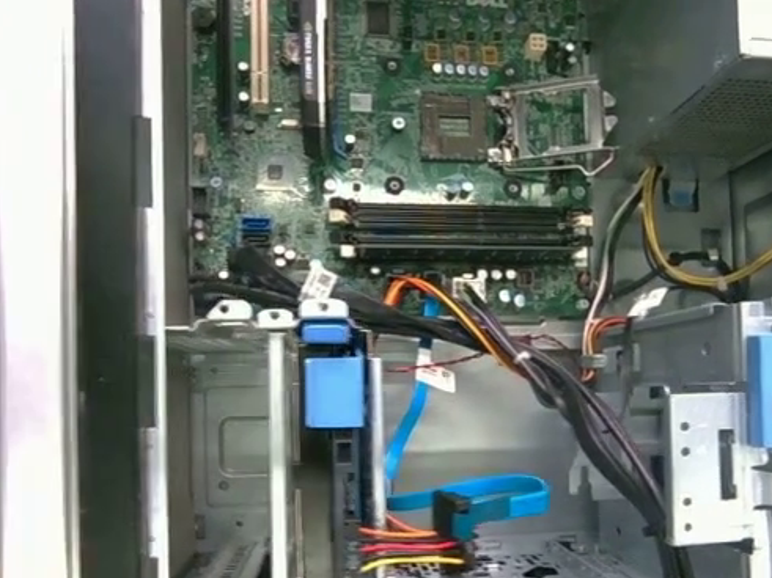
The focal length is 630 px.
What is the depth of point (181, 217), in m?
0.34
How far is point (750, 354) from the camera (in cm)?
25.2
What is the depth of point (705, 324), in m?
0.28
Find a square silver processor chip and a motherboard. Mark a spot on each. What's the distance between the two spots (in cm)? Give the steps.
Square silver processor chip: at (359, 102), depth ≈ 38.1 cm
Motherboard: at (384, 134), depth ≈ 38.3 cm
Offset across the image ≈ 2.4 cm
Depth offset = 38.3 - 38.1 = 0.2 cm
Straight-line distance = sqrt(offset across the image^2 + depth offset^2) = sqrt(2.4^2 + 0.2^2) = 2.4 cm
